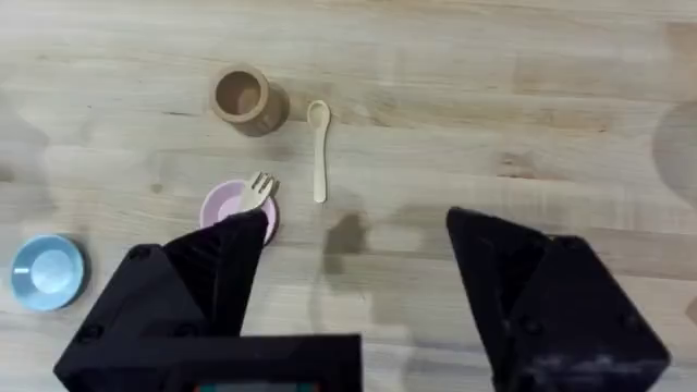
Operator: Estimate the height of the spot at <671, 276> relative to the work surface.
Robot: 0.0 inches
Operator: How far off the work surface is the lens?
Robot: 16.5 inches
